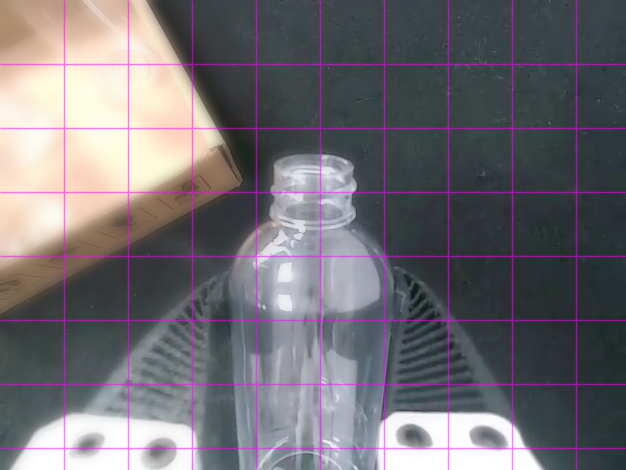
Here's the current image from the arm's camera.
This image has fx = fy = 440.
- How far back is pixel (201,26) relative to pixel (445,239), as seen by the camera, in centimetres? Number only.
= 4.1
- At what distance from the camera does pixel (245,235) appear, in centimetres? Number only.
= 23.7
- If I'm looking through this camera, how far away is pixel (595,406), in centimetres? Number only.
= 20.6
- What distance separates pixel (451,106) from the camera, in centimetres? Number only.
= 24.4
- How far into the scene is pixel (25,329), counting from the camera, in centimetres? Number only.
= 23.6
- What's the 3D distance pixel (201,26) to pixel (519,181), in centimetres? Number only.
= 20.3
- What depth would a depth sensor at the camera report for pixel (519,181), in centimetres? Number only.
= 23.2
